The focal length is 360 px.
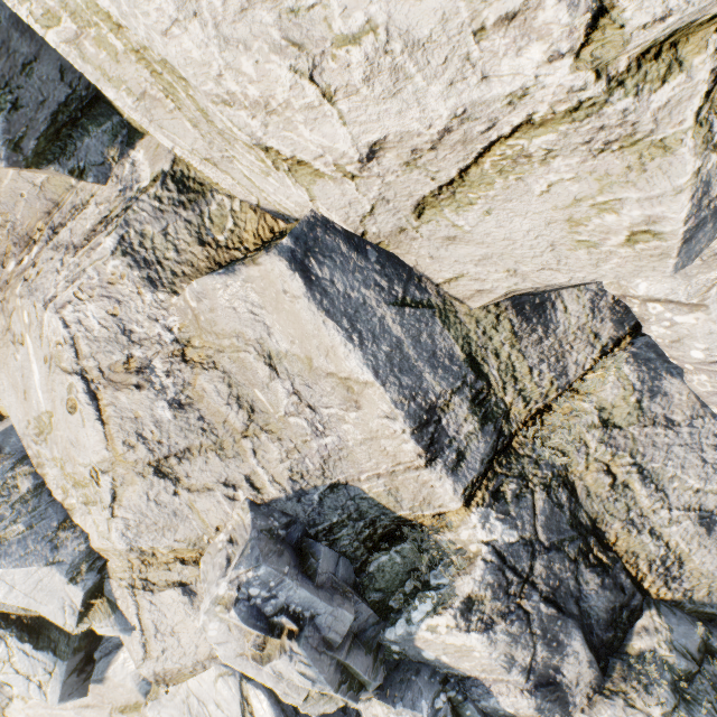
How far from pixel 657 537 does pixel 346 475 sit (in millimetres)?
6217

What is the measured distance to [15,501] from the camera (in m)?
8.21

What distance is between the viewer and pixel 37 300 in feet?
22.6

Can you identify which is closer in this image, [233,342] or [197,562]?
[233,342]

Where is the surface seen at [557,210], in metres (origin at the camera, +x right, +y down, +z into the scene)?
(2.30, -1.72, 4.14)

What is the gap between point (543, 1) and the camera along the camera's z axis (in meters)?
2.62

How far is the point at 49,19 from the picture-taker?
14.9 ft

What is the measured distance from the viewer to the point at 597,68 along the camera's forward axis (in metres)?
2.89

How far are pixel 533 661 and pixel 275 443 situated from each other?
637 cm

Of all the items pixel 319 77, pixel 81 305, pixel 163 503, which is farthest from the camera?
pixel 163 503

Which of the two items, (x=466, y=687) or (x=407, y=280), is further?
(x=466, y=687)

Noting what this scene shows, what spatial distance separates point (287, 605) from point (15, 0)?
9367mm

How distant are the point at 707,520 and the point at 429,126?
28.8ft

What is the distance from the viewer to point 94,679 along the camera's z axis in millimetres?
8992

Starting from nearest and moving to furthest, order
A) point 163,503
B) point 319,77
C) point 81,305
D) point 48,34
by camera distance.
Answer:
point 319,77 → point 48,34 → point 81,305 → point 163,503

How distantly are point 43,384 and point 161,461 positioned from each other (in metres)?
3.09

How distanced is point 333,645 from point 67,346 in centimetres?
729

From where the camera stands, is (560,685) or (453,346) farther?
(560,685)

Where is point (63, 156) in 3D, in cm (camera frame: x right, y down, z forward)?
(-503, -345, 611)

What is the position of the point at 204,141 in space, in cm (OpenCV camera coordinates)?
(-219, -308, 509)

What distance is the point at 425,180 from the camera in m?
4.41

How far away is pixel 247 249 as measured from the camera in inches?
244

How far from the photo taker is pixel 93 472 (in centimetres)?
728
